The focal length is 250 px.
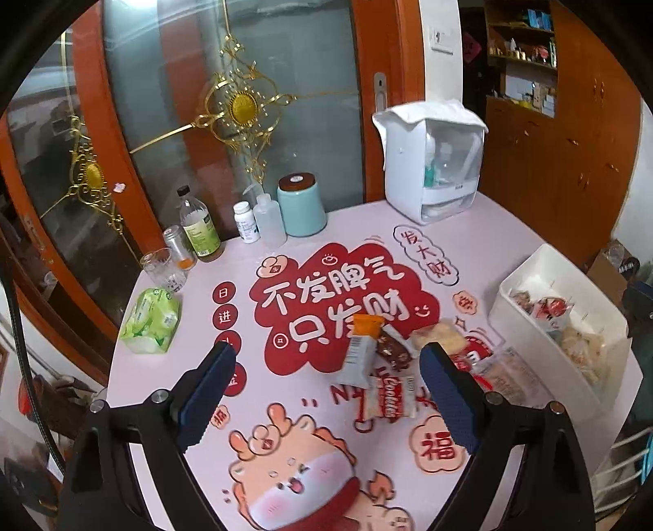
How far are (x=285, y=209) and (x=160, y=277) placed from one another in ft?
1.125

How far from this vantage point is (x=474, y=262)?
0.495 meters

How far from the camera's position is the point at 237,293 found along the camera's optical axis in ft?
1.641

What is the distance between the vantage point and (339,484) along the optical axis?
0.240 metres

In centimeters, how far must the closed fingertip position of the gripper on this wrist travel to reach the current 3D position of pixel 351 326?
29.6

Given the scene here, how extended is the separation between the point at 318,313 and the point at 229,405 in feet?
0.727

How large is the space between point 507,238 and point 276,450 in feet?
2.305

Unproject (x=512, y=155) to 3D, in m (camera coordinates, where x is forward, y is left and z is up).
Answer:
(1.432, -1.529, 0.988)

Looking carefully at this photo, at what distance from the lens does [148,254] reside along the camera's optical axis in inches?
20.37

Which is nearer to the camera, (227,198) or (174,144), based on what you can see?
(174,144)

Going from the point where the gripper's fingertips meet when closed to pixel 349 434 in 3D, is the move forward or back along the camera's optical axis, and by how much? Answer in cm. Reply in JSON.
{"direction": "forward", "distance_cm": 16.0}

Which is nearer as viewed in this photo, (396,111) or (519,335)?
(519,335)

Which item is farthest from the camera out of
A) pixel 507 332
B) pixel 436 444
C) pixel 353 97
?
pixel 353 97

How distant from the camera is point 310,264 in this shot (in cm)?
53.8

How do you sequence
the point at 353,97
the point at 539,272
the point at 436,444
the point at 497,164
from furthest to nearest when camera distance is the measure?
the point at 497,164 → the point at 353,97 → the point at 539,272 → the point at 436,444

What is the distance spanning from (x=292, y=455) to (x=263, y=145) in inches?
24.76

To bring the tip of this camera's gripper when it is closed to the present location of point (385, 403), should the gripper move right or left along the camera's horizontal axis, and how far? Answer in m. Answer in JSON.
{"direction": "right", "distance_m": 0.083}

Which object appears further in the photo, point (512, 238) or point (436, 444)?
point (512, 238)

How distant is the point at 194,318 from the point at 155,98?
1.704 ft

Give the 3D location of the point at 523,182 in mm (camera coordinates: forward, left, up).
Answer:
(1442, -1600, 759)

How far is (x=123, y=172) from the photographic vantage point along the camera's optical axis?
1.396ft

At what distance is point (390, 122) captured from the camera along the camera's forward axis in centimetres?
48.9

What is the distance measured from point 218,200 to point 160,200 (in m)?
0.165

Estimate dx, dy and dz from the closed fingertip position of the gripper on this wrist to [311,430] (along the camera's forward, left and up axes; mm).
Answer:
(168, 18, -176)

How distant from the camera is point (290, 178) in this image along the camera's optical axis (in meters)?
0.559

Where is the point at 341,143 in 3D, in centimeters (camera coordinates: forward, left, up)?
(60.6, -4.5, 35.8)

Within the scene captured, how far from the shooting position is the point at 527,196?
1454mm
